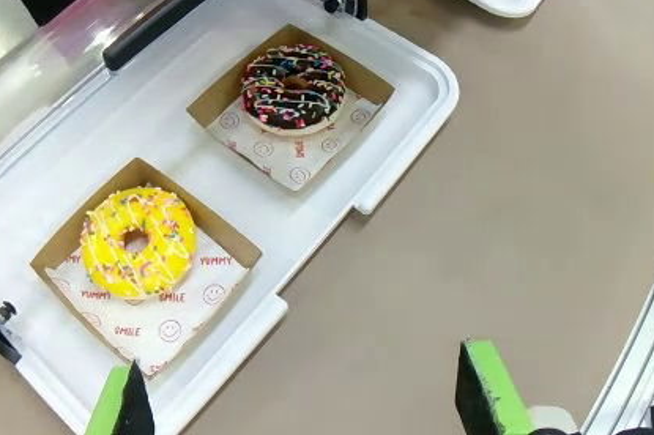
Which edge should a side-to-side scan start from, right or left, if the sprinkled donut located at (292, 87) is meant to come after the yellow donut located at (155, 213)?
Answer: left
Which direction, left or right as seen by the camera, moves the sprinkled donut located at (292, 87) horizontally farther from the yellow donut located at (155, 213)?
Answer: right
